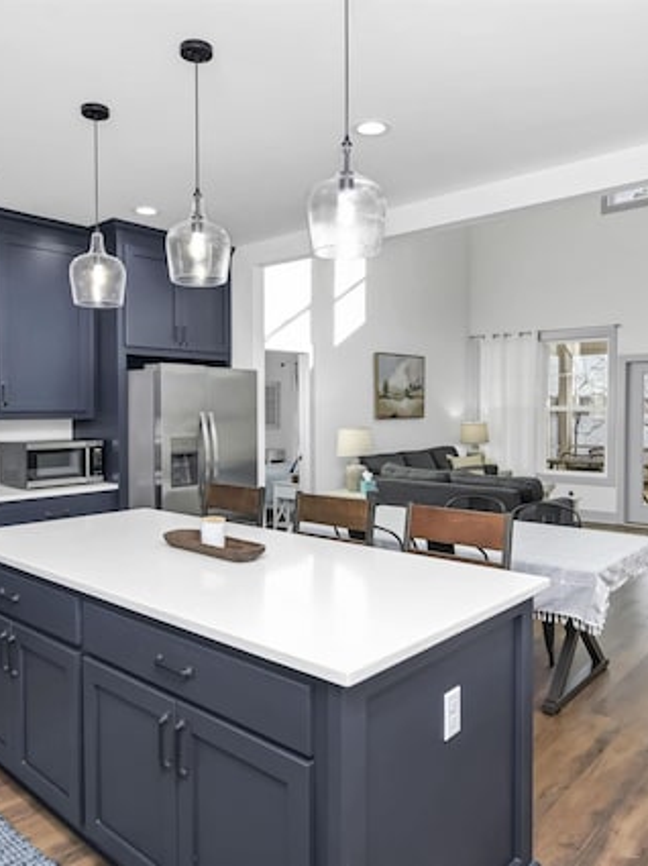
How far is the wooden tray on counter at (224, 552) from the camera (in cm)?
237.9
